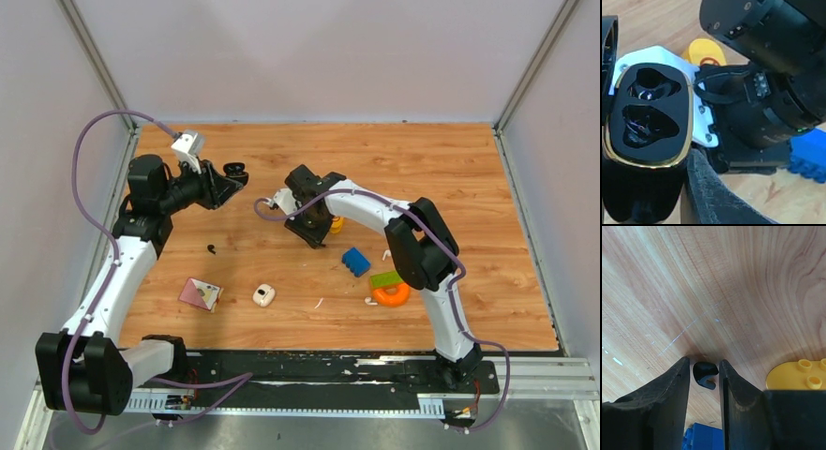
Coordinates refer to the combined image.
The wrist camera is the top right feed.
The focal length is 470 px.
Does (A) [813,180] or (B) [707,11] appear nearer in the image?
(B) [707,11]

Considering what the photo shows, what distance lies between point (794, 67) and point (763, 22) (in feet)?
0.129

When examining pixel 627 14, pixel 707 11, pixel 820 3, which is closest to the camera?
pixel 820 3

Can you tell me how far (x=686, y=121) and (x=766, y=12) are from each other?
0.119 metres

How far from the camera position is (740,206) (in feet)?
0.335

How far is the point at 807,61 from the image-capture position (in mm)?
256

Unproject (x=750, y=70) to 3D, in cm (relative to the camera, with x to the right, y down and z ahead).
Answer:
(2.3, -2.8, 31.8)

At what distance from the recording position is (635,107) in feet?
0.407

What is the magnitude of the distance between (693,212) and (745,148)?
22.5cm

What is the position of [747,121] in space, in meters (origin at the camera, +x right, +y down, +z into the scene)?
(0.021, 0.006, 0.315)

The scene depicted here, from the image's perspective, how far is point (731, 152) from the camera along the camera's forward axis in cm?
32.0

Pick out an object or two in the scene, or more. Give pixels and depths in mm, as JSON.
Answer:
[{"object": "black pebble-shaped charging case", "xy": [647, 122], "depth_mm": 123}]

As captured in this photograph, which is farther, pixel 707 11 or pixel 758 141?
pixel 758 141

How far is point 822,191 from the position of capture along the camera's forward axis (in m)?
0.499

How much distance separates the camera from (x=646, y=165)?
0.364 ft

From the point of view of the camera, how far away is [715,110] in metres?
0.324

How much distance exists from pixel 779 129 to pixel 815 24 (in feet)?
0.297

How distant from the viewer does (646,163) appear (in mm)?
111
